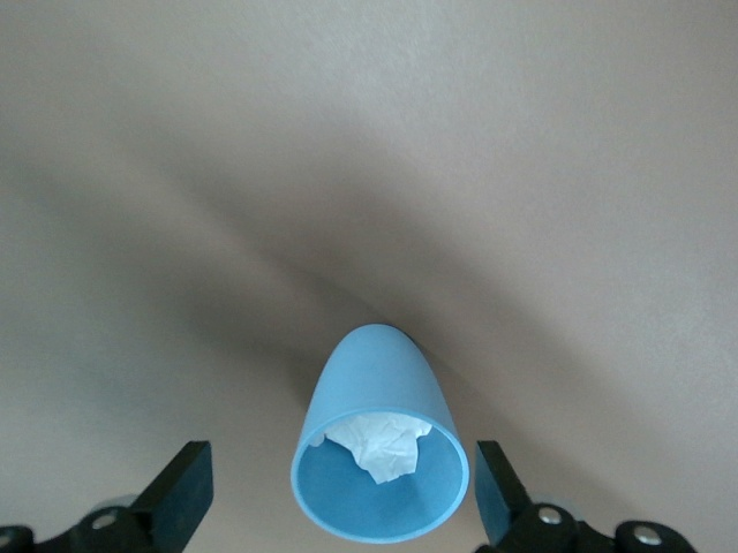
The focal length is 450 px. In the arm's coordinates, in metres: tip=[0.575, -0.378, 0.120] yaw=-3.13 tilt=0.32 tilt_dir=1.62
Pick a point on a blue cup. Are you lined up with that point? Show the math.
Blue cup: pixel (377, 371)
Where the gripper would land: (346, 408)
Gap right in the picture: about 0.014 m
Gap up in the picture: about -0.004 m
Picture right, in the arm's axes = (cos(yaw), sin(yaw)) = (cos(-3.13), sin(-3.13)) = (-1.000, -0.012)
Picture up, in the arm's axes = (-sin(yaw), cos(yaw)) = (0.012, -1.000)
Move = gap right * picture right + gap up * picture up = 0.014 * (-1.000, -0.012) + (-0.004) * (0.012, -1.000) = (-0.014, 0.004) m
Target = tip + move = (0.575, -0.378) + (-0.014, 0.004) = (0.561, -0.374) m
Length of the move = sqrt((-0.014)^2 + 0.004^2) = 0.015 m
Lined up (within 0.02 m)? 0.015 < 0.02, so yes
